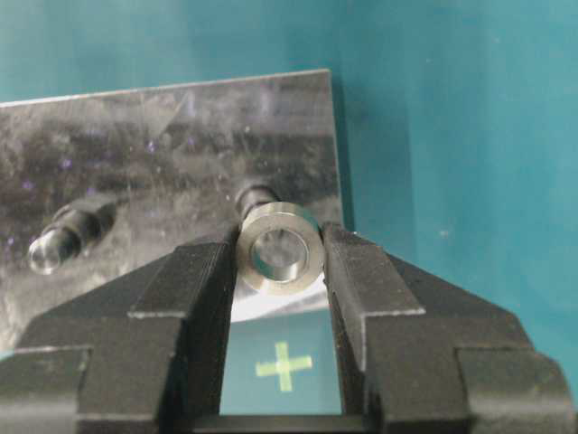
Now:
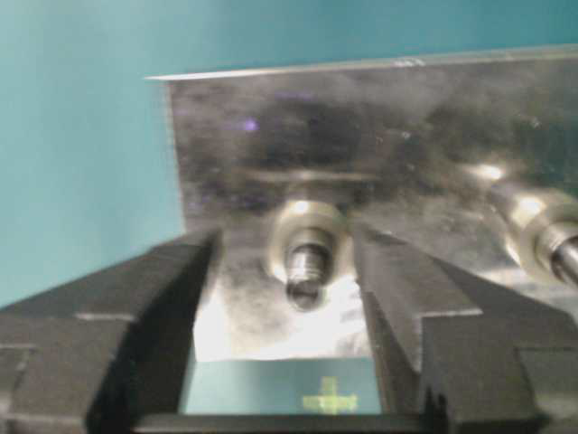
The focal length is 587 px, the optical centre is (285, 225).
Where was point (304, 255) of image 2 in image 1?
[53, 232]
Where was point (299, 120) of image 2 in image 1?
[63, 138]
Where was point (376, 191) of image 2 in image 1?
[133, 190]
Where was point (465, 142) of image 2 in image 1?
[198, 147]
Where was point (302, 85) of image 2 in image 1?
[62, 110]
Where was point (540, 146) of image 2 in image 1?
[254, 146]
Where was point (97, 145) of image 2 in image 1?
out of view
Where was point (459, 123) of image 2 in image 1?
[190, 133]
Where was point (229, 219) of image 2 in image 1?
[14, 224]
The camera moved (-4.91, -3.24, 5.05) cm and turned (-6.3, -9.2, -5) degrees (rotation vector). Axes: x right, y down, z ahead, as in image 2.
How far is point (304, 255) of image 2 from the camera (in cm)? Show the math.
Match in image 1: (53, 232)
Lens distortion: small
Corrected for the turn = (53, 232) rotated by (6.3, 9.2, 5) degrees = (158, 153)
Parallax in x = 158 - 304 = -146 px
Pixels from centre = 158 - 285 = -127 px
Depth = (focal length · move right - pixels from centre · move ahead) / parallax = (587 · (-4.91) - (-127) · 5.05) / (-146) = (-2882.17 - (-641.35)) / (-146) = -2240.82 / (-146) = 15.3 cm
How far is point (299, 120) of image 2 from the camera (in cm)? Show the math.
Match in image 1: (63, 138)
Lens distortion: small
Corrected for the turn = (63, 138) rotated by (6.3, 9.2, 5) degrees = (172, 61)
Parallax in x = 172 - 299 = -127 px
Pixels from centre = 172 - 285 = -113 px
Depth = (focal length · move right - pixels from centre · move ahead) / parallax = (587 · (-4.91) - (-113) · 5.05) / (-127) = (-2882.17 - (-570.65)) / (-127) = -2311.52 / (-127) = 18.2 cm
